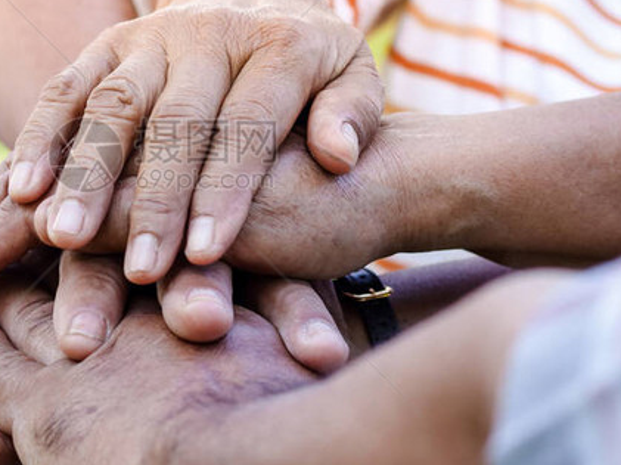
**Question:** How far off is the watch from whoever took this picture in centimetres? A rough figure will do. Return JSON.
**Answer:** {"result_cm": 50}

